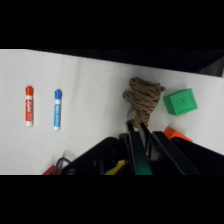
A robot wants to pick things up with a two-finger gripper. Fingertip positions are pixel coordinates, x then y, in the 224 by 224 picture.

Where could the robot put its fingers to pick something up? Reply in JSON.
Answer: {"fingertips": [[174, 88], [182, 115]]}

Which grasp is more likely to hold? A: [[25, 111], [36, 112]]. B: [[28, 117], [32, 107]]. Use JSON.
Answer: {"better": "A", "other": "too_narrow"}

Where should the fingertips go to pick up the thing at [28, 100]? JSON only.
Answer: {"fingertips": [[24, 105], [36, 106]]}

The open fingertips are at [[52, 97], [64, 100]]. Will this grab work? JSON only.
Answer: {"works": true}

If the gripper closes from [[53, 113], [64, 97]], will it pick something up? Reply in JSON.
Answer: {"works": false, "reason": "slips"}

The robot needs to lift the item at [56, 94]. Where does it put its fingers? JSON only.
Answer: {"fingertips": [[53, 109], [64, 110]]}

